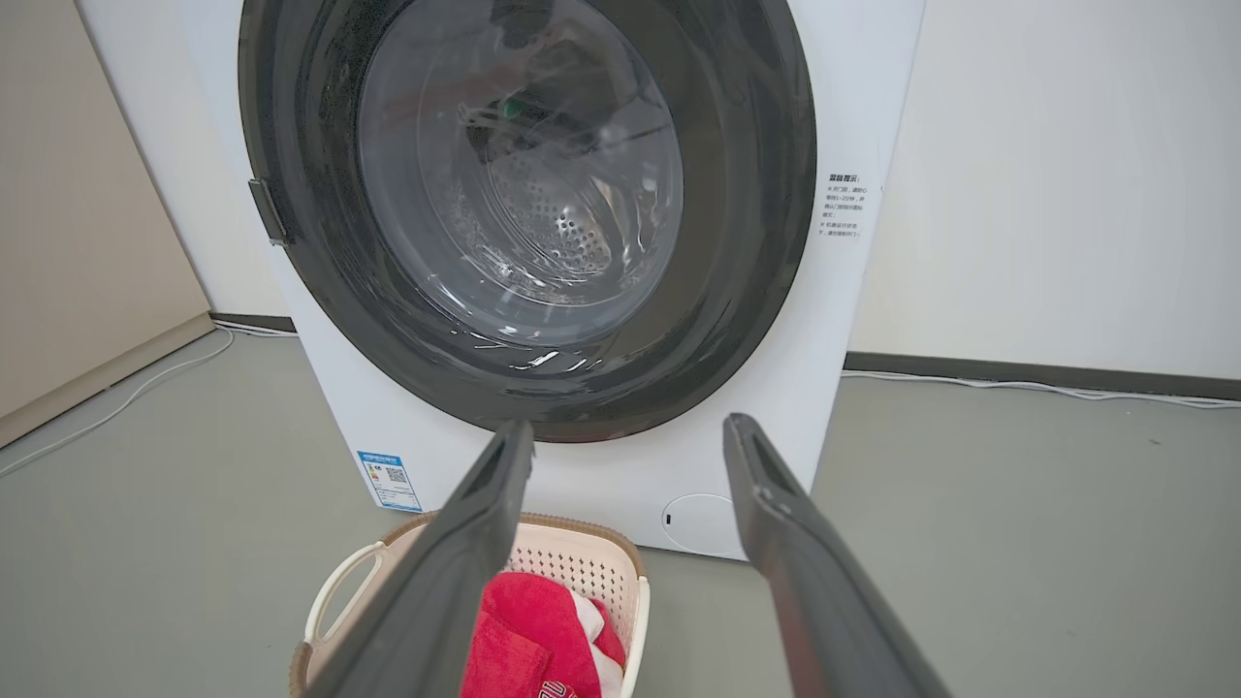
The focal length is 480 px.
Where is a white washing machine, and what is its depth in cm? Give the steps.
Location: (566, 185)
Opposite edges: (278, 278), (862, 278)
Size in the image = 862 - 278 = 584 px
Actual size ~ 64.0 cm
Depth = focal length * actual size / size in the image = 480 * 64.0 / 584 = 52.6 cm
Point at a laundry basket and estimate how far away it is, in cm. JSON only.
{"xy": [570, 551], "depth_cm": 58.1}
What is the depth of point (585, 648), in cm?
51.1
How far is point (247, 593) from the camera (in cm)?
66.9
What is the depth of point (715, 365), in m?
0.46
